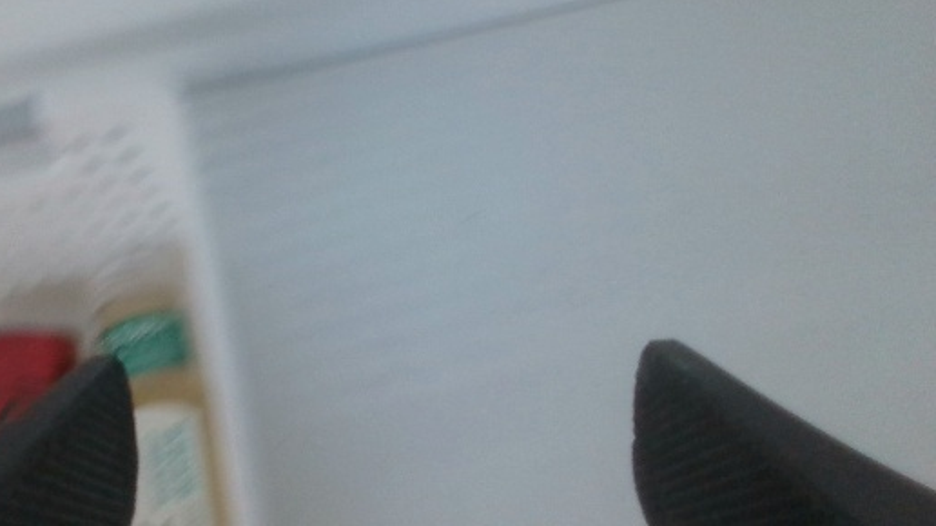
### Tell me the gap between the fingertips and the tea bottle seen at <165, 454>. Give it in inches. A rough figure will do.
10 in

